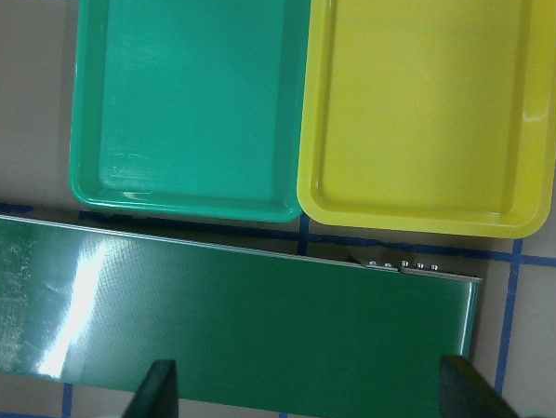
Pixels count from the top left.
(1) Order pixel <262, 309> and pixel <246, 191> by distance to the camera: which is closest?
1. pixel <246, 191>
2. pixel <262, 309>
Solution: 2
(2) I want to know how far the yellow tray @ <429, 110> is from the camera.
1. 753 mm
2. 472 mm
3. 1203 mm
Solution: 2
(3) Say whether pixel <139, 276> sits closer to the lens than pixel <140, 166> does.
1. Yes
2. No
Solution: 1
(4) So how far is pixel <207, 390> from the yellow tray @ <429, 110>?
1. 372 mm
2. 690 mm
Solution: 1
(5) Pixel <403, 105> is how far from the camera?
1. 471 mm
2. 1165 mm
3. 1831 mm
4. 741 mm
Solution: 1
